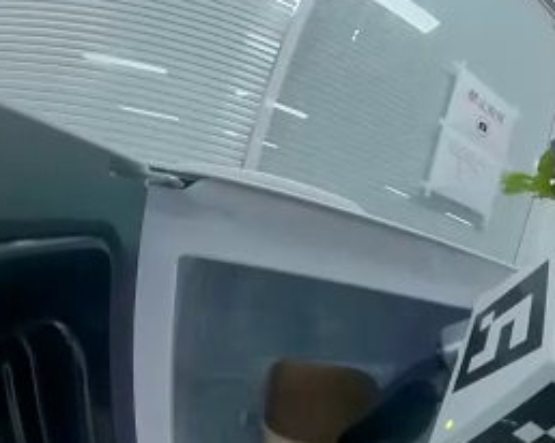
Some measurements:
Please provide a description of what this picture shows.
A tilted close-up view shows a brown object inside a pale-rimmed, dark-interior enclosure, with a black-and-white patterned marker at the right and a glass partition with blinds and a posted notice behind.
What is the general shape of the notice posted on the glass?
Rectangular
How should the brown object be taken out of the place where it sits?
Grip it gently by its sides and lift it clear of the surrounding pale rim before moving it away.
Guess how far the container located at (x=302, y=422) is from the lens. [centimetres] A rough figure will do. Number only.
30
